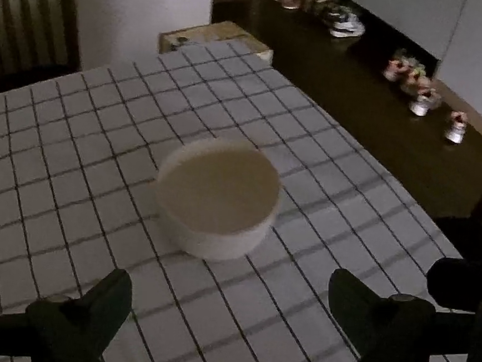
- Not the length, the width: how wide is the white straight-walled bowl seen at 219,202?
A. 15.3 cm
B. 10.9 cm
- B
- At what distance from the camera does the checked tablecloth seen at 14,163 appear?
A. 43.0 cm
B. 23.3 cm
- A
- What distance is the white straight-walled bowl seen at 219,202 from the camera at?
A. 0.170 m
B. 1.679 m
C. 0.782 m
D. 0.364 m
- D
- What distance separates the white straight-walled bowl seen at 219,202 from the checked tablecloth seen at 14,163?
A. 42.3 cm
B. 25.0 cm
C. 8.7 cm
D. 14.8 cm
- B
